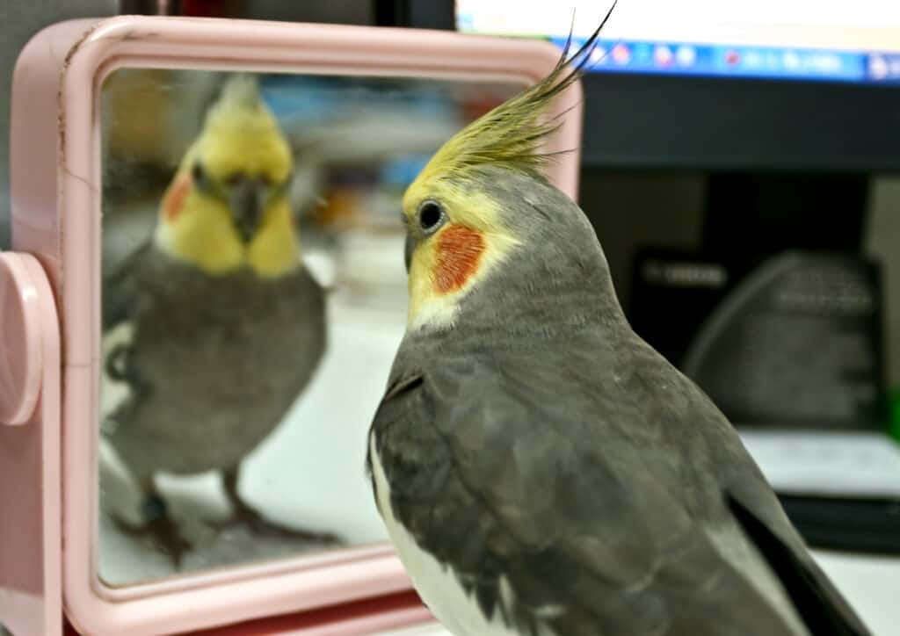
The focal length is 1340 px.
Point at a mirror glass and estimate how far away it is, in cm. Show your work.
Location: (252, 306)
Opposite edges: (194, 572), (302, 75)
Size in pixels = sqrt((302 - 194)^2 + (572 - 75)^2) = 509 px
Physical size: about 13.5 cm
Depth = focal length * physical size / size in pixels = 1340 * 13.5 / 509 = 35.5 cm
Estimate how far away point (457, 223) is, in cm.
24.6
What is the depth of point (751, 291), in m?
0.407
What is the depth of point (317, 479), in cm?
38.4
